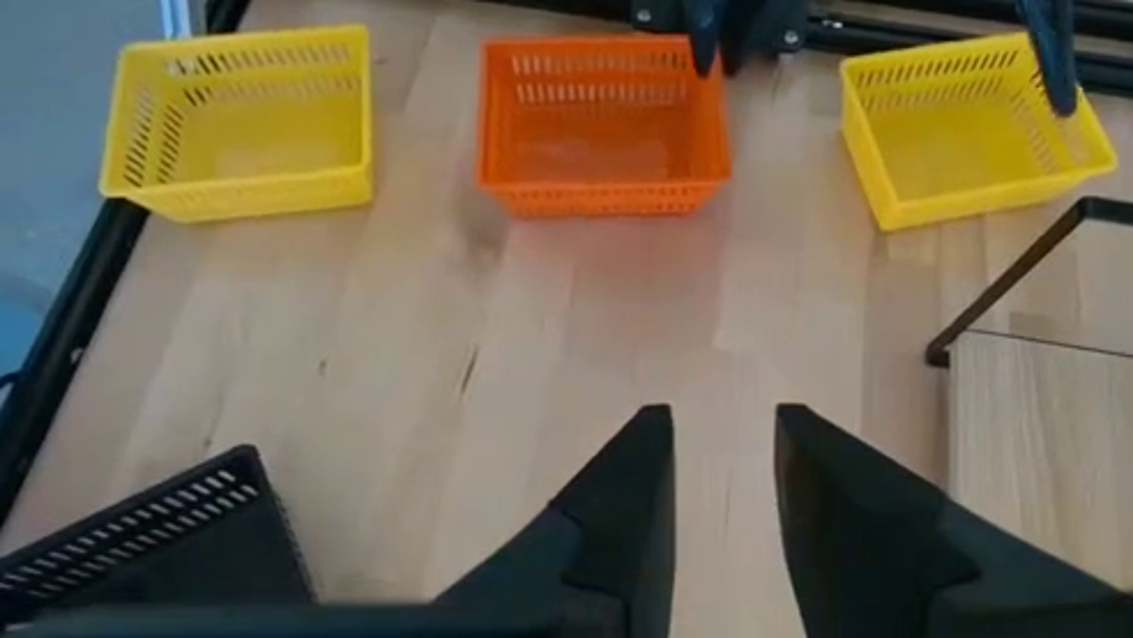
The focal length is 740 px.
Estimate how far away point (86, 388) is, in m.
0.45
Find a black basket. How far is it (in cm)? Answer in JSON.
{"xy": [189, 544], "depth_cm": 40.9}
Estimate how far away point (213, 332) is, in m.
0.47
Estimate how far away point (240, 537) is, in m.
0.41
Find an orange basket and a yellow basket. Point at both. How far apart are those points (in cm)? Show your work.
Orange basket: at (604, 143), depth ~ 52.7 cm
Yellow basket: at (240, 109), depth ~ 52.1 cm
Offset in the image plane ~ 25.9 cm
Depth offset = 52.7 - 52.1 = 0.6 cm
Total distance = sqrt(offset in the image plane**2 + depth offset**2) = sqrt(25.9**2 + 0.6**2) = 25.9 cm
